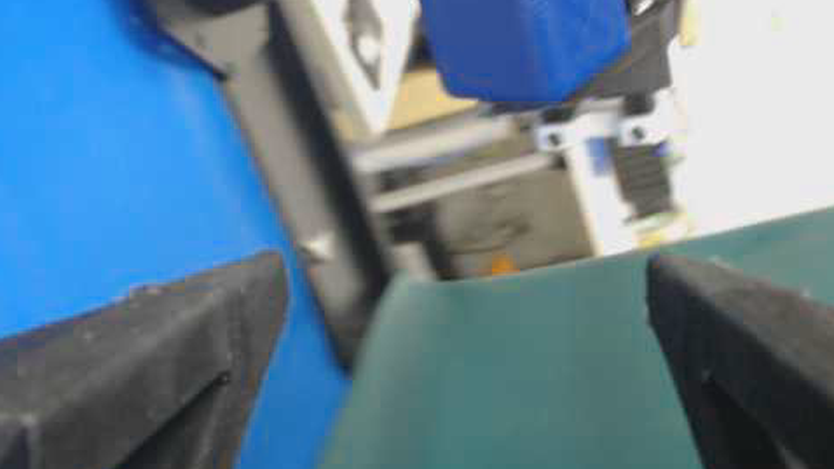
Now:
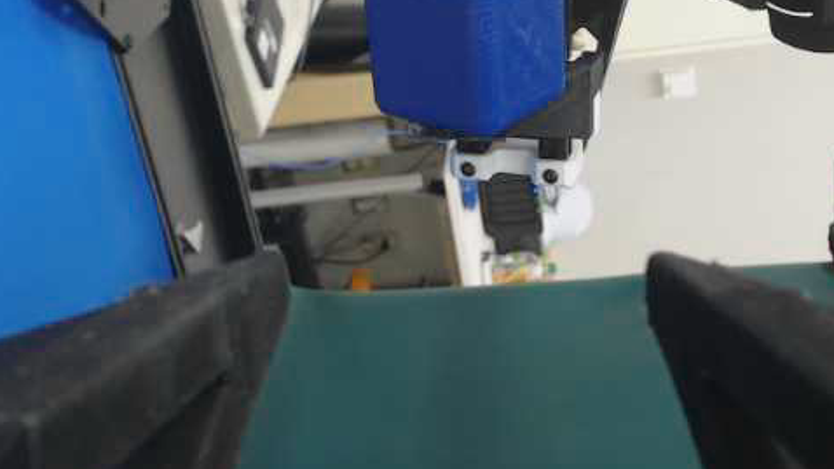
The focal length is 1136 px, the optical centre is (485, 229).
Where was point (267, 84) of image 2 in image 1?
[377, 87]
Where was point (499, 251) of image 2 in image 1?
[639, 215]
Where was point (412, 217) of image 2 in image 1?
[544, 196]
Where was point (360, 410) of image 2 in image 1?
[506, 393]
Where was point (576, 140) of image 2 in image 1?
[658, 93]
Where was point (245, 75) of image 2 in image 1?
[352, 83]
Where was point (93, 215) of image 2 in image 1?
[221, 240]
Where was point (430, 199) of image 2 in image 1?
[556, 176]
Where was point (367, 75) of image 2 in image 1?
hidden
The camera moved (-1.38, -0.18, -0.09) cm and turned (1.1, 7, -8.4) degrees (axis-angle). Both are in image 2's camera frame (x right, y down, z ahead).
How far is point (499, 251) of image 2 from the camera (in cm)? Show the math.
Match in image 1: (639, 215)
Lens distortion: small
Corrected for the turn = (639, 215) rotated by (-1.1, -7, 8.4) degrees = (499, 249)
Parallax in y = 249 - 251 = -2 px, too small to triangulate
Estimated depth ~ 266.8 cm
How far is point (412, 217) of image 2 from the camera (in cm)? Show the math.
Match in image 1: (544, 196)
Lens distortion: small
Corrected for the turn = (544, 196) rotated by (-1.1, -7, 8.4) degrees = (408, 217)
Parallax in x = 408 - 412 = -4 px, too small to triangulate
Estimated depth ~ 317.1 cm
